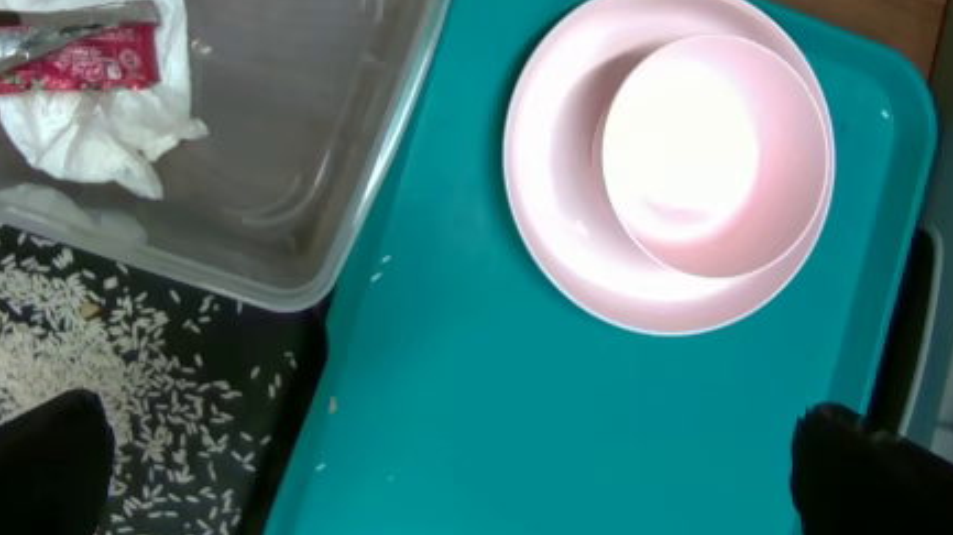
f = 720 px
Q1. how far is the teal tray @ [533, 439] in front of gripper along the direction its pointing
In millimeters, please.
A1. Close to 211 mm.

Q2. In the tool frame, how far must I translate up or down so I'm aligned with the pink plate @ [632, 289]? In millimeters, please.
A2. Go 149 mm down.

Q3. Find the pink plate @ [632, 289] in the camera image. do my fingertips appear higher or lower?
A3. In the camera image, the fingertips appear lower than the pink plate @ [632, 289].

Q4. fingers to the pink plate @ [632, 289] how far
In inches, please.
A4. I'd put it at 11.9 in.

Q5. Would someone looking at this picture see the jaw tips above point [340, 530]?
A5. Yes.

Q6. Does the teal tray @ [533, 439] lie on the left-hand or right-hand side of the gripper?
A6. I'm going with right.

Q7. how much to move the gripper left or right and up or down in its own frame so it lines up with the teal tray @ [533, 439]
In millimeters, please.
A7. Shift 42 mm right and 221 mm down.

